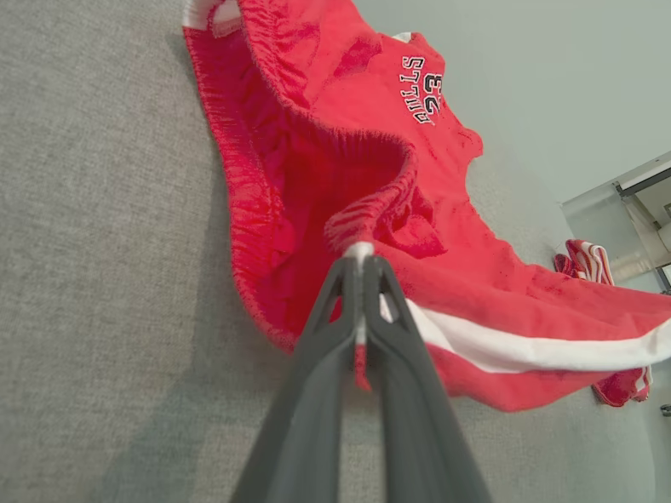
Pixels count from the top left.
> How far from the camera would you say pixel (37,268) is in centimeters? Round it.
13
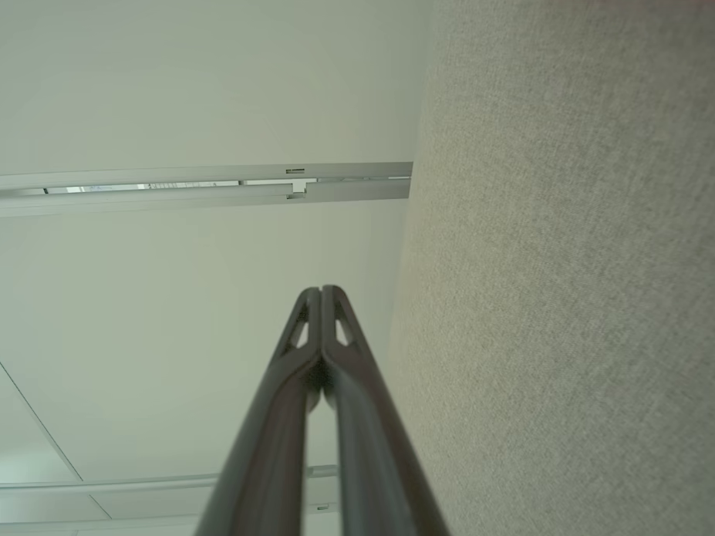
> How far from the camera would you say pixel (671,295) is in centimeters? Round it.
14
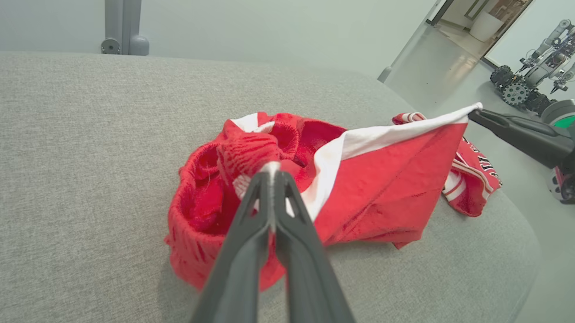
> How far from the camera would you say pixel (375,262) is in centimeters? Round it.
27
